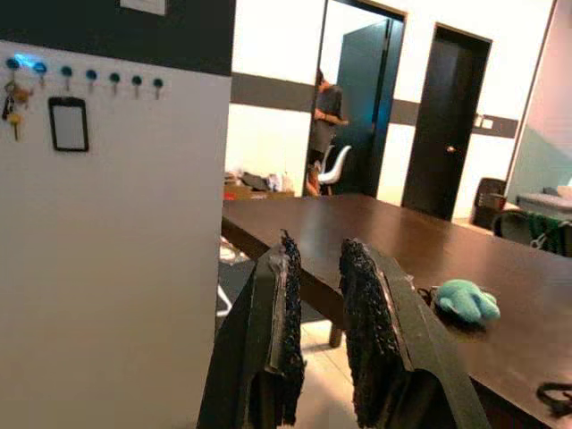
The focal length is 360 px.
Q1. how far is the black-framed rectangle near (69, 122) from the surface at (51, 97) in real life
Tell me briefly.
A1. Around 4.6 cm, point to point.

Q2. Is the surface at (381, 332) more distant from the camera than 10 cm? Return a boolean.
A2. false

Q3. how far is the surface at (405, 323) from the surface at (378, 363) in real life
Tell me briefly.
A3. Close to 1.0 cm.

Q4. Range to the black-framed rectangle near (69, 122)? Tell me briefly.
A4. Around 62.1 cm.

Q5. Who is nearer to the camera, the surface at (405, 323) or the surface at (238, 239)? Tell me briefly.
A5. It looks like the surface at (405, 323) is nearer.

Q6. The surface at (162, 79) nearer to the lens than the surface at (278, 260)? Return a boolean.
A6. false

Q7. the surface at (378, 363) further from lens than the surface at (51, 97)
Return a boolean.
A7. false

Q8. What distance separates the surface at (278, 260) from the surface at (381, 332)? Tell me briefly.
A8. Straight line: 3.1 cm.

